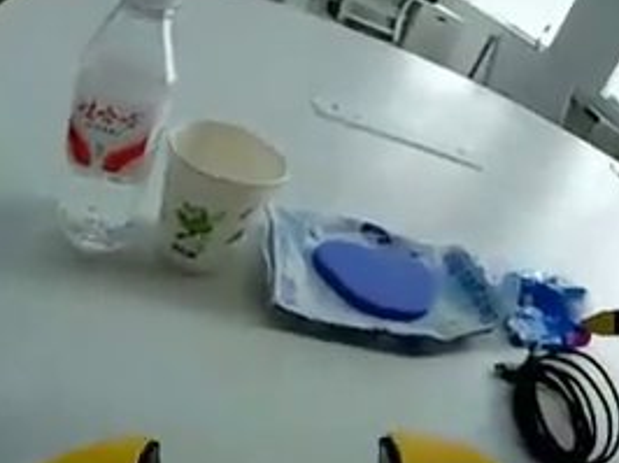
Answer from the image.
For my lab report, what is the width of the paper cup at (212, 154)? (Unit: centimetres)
6 centimetres
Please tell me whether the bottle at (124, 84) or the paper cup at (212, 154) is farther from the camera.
The paper cup
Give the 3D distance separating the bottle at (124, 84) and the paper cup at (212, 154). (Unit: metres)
0.09 metres
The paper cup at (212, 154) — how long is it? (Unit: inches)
4 inches
